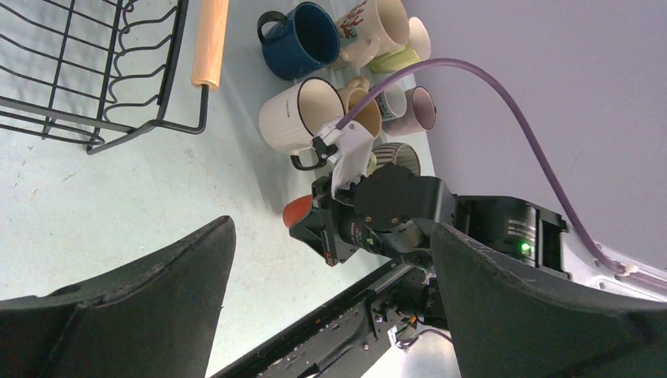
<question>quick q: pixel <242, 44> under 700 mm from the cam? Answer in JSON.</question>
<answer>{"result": true}</answer>
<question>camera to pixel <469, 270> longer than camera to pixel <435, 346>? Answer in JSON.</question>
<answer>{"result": false}</answer>
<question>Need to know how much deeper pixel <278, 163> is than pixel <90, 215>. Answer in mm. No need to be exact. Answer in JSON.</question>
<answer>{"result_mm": 174}</answer>
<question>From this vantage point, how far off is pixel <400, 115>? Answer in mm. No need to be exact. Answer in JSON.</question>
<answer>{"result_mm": 601}</answer>
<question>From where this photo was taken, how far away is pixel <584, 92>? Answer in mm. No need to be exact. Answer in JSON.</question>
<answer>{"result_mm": 660}</answer>
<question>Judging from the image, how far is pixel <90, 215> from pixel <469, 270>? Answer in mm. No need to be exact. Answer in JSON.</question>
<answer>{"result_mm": 365}</answer>
